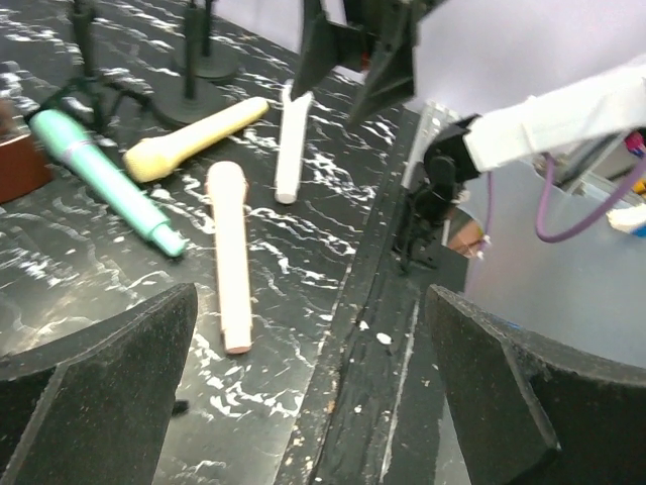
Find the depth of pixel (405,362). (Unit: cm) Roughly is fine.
46 cm

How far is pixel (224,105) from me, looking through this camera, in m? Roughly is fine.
0.59 m

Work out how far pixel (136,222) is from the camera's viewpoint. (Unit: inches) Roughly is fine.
17 in

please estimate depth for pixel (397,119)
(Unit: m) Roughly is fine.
0.72 m

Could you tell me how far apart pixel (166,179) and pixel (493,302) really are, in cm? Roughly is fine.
47 cm

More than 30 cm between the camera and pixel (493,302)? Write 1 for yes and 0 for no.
1

